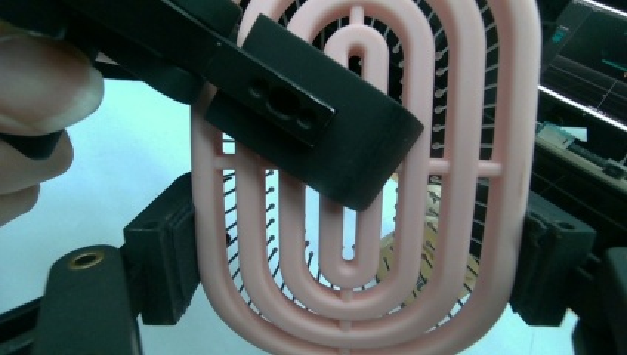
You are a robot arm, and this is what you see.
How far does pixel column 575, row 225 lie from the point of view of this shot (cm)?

6.2

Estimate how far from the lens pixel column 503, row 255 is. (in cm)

6.4

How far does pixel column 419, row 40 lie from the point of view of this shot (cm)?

6.7

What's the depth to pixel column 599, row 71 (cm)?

126.0

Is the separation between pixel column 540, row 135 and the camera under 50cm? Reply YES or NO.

NO

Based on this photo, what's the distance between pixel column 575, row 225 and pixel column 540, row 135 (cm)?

129.2

